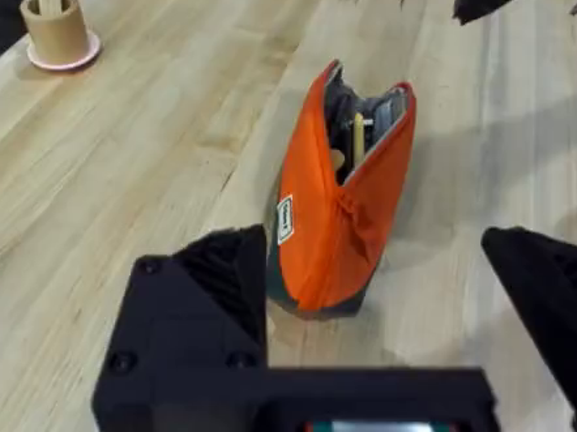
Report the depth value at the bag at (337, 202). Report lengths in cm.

Approx. 32.1cm.

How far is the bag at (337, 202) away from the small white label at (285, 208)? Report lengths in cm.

Approx. 6.7cm.

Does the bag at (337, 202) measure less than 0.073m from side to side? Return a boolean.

False

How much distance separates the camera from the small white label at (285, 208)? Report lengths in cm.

Approx. 37.9cm.

